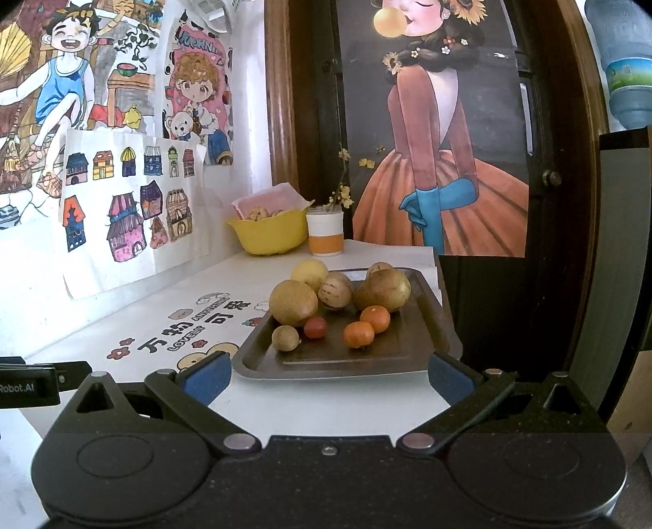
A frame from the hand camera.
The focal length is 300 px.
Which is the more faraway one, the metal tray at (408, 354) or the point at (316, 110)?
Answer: point at (316, 110)
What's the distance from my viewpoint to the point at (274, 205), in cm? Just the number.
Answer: 69.5
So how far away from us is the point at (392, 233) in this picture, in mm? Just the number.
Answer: 975
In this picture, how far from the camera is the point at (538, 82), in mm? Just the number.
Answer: 658
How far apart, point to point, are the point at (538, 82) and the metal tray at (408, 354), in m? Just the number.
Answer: 1.026
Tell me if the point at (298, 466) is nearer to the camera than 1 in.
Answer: Nope
